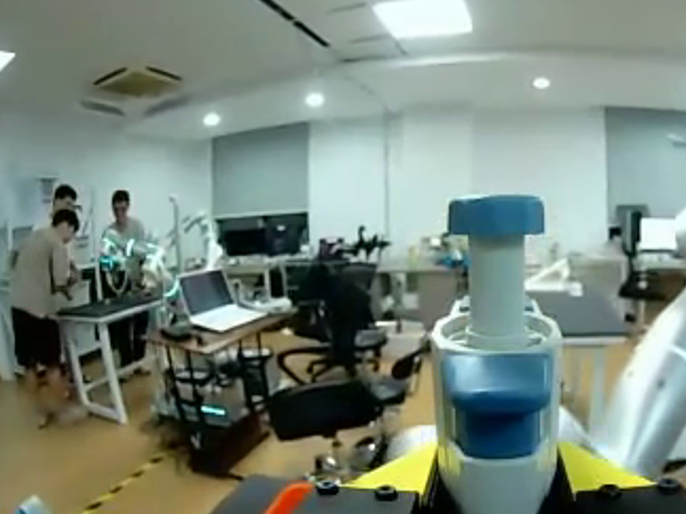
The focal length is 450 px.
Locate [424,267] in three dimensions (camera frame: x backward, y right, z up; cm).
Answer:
(-390.4, 71.5, -9.4)

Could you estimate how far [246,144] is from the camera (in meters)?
6.071

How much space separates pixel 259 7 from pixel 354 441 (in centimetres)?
272.8

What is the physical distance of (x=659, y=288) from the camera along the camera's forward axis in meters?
3.920

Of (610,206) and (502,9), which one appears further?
(610,206)

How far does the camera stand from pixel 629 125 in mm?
4251

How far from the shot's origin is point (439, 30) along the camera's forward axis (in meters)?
2.977

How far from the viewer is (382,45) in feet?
11.314

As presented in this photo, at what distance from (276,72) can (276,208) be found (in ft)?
7.375

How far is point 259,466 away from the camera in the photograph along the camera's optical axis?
220.5 cm

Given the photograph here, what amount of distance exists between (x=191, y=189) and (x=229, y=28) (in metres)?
3.519

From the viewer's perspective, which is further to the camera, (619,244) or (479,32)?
(619,244)

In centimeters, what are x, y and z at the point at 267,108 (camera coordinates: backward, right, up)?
(-495.4, -94.3, 165.8)

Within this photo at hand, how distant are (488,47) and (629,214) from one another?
8.262ft

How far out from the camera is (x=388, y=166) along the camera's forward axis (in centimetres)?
534.3

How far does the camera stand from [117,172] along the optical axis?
4853 mm

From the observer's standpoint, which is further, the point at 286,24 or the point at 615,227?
the point at 615,227
